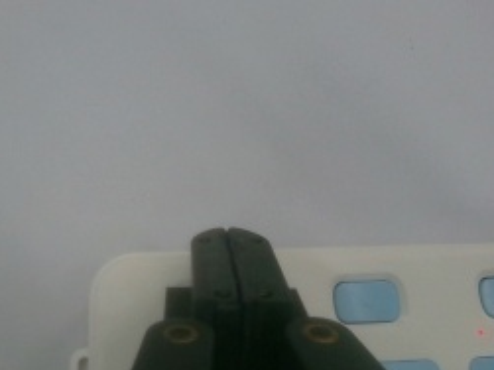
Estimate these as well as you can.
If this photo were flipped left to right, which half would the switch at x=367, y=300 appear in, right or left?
Left

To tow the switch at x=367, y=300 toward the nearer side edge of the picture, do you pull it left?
No

